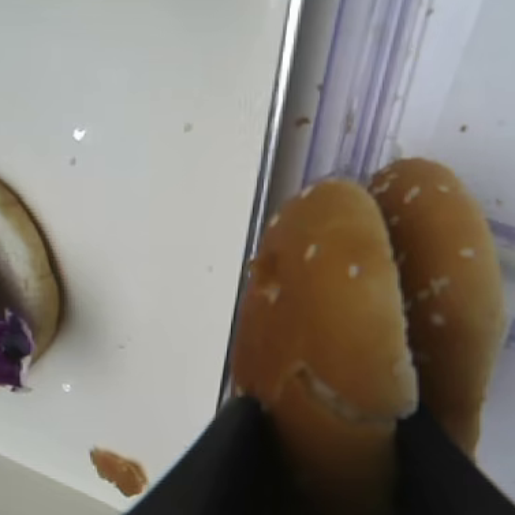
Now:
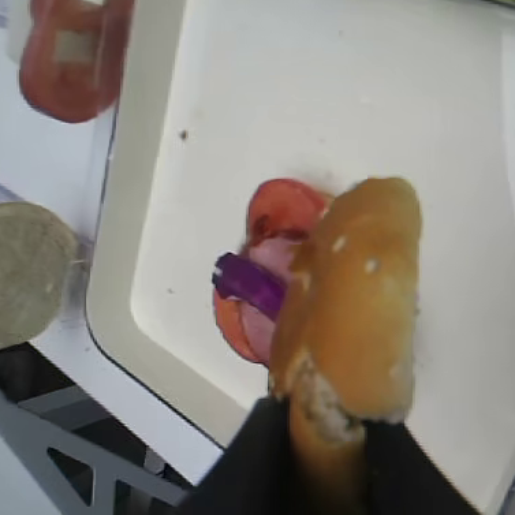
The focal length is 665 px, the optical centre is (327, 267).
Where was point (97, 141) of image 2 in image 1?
out of view
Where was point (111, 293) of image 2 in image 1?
out of view
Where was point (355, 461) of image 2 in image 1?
on the gripper
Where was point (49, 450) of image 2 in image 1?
out of view
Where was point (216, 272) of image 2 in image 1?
out of view
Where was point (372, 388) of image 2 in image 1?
moved
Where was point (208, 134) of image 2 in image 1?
out of view
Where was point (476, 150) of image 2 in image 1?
[105, 86]
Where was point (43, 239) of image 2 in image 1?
out of view
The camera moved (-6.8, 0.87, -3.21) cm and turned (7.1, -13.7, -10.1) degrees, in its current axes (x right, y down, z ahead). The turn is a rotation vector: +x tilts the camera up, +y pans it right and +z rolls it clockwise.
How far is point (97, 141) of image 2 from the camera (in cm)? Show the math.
Match in image 1: out of view, so can't triangulate
Estimated depth ≈ 35.7 cm
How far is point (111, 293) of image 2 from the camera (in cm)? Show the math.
Match in image 1: out of view, so can't triangulate
Estimated depth ≈ 39.0 cm
